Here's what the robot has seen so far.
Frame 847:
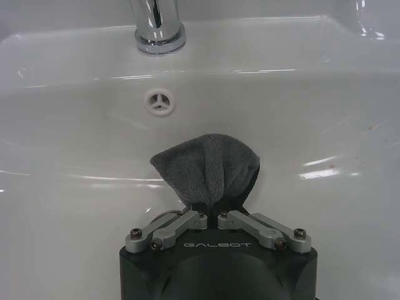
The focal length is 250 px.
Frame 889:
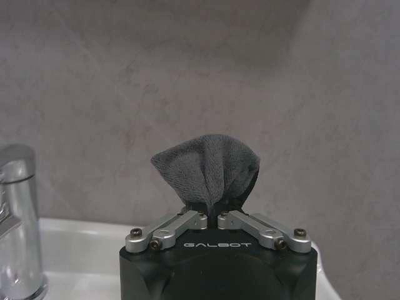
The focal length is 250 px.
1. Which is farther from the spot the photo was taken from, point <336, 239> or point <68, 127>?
Point <336, 239> lies farther out.
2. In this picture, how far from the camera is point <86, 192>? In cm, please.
Somewhere near 32.5 centimetres.
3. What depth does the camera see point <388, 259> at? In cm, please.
41.1 centimetres or so.
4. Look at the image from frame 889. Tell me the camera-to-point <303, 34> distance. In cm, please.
29.8 centimetres from the camera.
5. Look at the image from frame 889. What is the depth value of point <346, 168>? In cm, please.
Roughly 35.7 centimetres from the viewpoint.
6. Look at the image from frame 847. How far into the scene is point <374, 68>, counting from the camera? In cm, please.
It's about 19.0 centimetres away.
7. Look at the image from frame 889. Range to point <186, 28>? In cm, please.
About 28.2 centimetres.
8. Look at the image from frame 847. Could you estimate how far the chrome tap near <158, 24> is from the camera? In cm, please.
About 20.6 centimetres.
